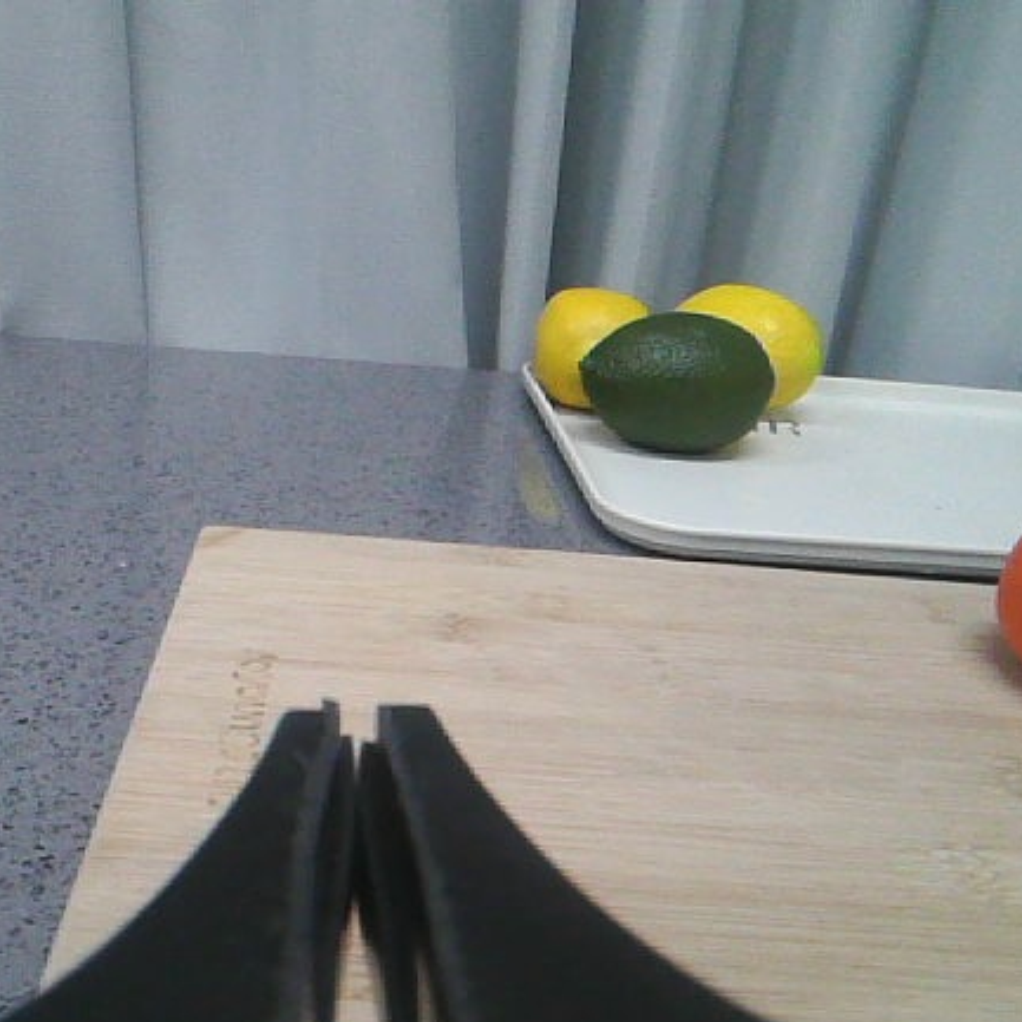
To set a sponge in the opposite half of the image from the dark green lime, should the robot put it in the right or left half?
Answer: left
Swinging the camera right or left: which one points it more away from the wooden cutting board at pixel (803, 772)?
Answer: left
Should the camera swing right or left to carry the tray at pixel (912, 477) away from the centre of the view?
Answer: left
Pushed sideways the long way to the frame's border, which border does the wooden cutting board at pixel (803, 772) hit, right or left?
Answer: left
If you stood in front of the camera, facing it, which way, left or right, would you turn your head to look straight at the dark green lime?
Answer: left
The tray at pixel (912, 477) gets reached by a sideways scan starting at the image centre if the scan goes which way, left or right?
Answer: right
